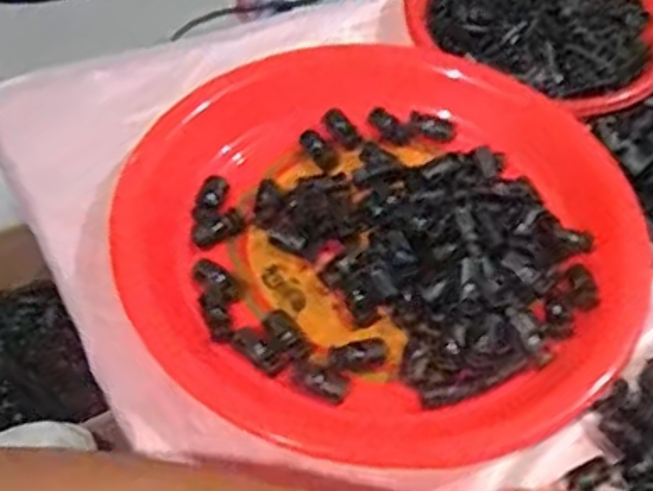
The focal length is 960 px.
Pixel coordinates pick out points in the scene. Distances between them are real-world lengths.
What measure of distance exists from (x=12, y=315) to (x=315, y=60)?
484 mm

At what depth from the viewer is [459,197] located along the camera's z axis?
1.613 feet

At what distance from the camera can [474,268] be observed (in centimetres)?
45.6

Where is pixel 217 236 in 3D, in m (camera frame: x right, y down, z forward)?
(-0.055, -0.005, 0.488)

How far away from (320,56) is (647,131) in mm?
186

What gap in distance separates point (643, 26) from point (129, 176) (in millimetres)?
322

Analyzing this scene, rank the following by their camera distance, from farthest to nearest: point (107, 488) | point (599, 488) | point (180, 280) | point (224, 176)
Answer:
point (224, 176) > point (180, 280) > point (599, 488) > point (107, 488)

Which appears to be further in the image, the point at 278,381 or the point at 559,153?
the point at 559,153

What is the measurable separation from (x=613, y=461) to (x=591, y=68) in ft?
0.796

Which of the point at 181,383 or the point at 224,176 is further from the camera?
the point at 224,176

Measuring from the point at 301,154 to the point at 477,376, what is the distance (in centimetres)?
16.4

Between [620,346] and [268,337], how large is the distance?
163mm

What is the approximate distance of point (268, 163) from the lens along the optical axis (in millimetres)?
529

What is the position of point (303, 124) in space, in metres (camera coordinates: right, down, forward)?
(-0.012, -0.066, 0.537)

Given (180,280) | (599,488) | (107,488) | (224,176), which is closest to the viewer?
(107,488)

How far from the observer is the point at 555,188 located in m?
0.516

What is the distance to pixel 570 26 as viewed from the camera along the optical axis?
571 millimetres

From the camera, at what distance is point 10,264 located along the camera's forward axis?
0.908m

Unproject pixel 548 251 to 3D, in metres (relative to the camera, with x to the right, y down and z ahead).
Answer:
(0.111, 0.003, 0.478)

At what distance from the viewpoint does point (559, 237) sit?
1.588 ft

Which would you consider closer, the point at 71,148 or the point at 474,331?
the point at 474,331

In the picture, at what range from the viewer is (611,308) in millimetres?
461

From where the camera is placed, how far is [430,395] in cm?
43.8
